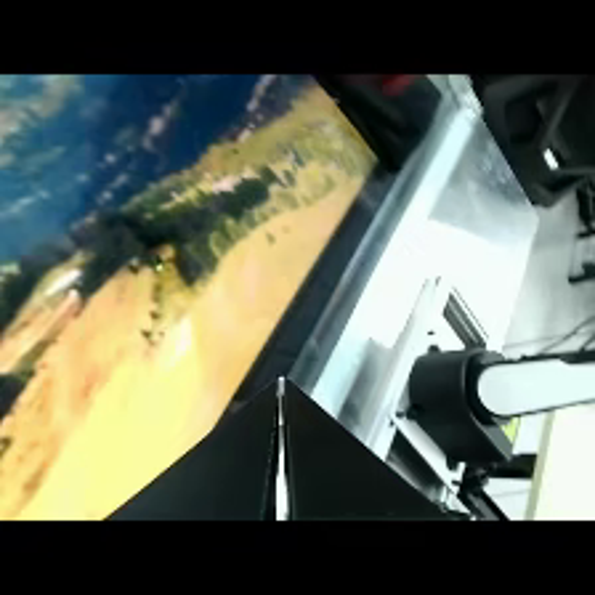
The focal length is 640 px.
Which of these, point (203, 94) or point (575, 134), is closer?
point (203, 94)

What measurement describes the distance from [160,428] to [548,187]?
1.650 meters

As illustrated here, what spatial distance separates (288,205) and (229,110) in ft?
0.391

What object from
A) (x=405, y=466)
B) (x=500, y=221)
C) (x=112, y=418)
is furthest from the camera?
(x=500, y=221)

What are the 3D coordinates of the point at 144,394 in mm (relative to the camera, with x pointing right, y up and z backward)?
(-114, -74, -546)

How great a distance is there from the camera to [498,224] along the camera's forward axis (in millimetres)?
1035

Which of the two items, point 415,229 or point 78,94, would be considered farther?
point 415,229

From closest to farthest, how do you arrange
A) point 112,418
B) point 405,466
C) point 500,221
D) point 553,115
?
point 112,418 → point 405,466 → point 500,221 → point 553,115

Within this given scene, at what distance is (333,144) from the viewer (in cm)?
78.1

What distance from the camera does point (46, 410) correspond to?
48.6cm

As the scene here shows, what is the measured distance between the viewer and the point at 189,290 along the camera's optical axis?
1.958ft

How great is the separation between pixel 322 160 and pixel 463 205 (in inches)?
11.98

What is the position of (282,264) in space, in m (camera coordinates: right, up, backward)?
(0.006, 0.047, -0.687)

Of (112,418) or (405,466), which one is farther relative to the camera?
(405,466)

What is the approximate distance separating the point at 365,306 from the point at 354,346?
54mm

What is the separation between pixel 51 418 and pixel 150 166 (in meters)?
0.246

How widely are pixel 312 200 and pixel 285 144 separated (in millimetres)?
70

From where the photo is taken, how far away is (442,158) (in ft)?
3.072

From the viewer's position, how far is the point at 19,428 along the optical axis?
470 mm

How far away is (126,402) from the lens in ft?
1.745

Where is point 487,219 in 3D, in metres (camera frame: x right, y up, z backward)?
(0.333, 0.140, -1.011)

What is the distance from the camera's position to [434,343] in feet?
2.597

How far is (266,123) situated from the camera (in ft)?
2.320
